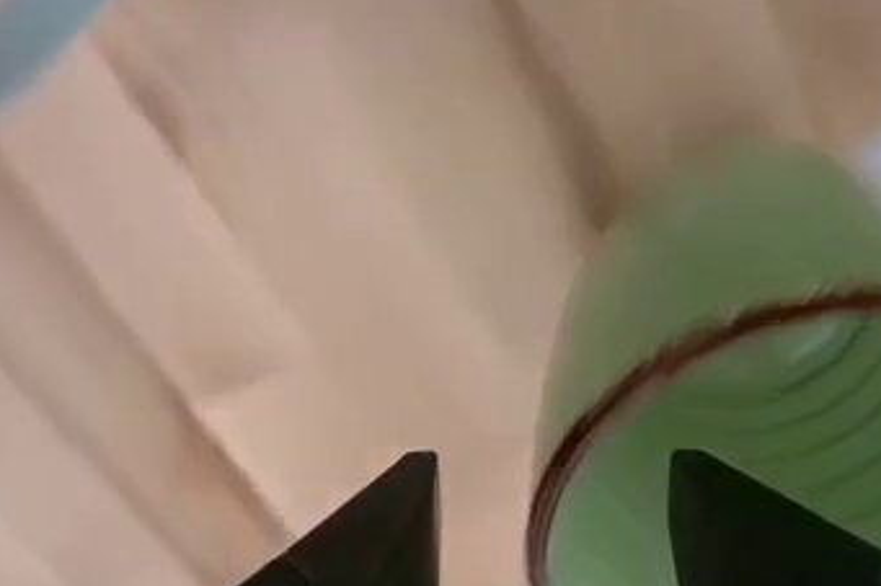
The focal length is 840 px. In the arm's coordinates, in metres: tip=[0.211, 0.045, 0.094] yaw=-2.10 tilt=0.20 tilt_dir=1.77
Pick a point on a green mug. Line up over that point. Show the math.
Green mug: pixel (879, 437)
Spot straight below the gripper: (595, 212)
Gap right in the image: about 0.055 m
Gap up in the image: about -0.021 m
Image right, in the arm's axes = (cos(yaw), sin(yaw)) = (cos(-2.10), sin(-2.10)) = (-0.505, -0.863)
Image up, in the arm's axes = (-sin(yaw), cos(yaw)) = (0.863, -0.505)
Move = gap right * image right + gap up * image up = 0.055 * (-0.505, -0.863) + (-0.021) * (0.863, -0.505) = (-0.046, -0.037) m
Goal = tip + move = (0.211, 0.045) + (-0.046, -0.037) = (0.165, 0.008) m
Length of the move = sqrt((-0.046)^2 + (-0.037)^2) = 0.059 m
Already lined up (within 0.02 m)? 0.059 >= 0.02, so no
